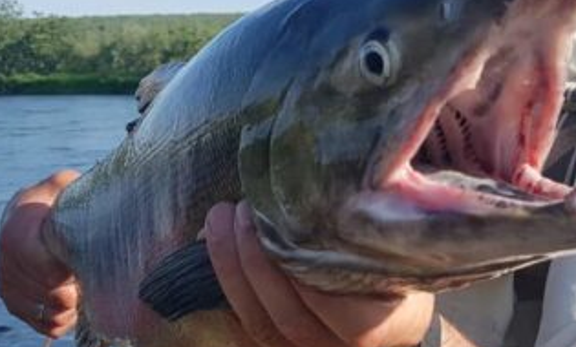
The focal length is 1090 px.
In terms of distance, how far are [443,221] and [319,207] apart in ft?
0.99

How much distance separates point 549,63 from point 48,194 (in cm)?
272

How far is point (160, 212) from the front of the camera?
2710mm

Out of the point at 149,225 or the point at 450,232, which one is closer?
the point at 450,232

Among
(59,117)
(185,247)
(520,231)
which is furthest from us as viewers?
(59,117)

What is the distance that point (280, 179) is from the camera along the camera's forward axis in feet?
6.41

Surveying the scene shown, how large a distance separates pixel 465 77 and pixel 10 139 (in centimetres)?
3570

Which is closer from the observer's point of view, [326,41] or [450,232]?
[450,232]

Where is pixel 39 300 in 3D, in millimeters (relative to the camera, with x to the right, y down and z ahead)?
(-863, 445, 3970)

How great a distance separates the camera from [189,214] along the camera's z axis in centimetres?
248

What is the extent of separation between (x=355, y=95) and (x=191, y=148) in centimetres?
76

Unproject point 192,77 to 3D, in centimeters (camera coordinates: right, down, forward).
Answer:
(-23, -23, 269)

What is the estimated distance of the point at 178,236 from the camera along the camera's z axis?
8.37 feet

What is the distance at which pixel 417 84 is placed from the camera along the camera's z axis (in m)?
1.74

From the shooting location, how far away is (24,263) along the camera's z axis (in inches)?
156

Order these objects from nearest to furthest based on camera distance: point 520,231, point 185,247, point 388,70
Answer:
1. point 520,231
2. point 388,70
3. point 185,247

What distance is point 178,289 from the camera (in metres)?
2.26

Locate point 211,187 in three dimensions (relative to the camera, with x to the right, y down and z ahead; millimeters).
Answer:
(-161, 29, 2355)

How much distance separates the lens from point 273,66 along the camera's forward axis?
2.19 meters

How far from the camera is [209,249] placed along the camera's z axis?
208cm

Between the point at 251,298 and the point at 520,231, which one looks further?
the point at 251,298

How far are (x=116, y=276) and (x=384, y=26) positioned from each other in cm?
157

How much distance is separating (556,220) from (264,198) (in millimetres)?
679
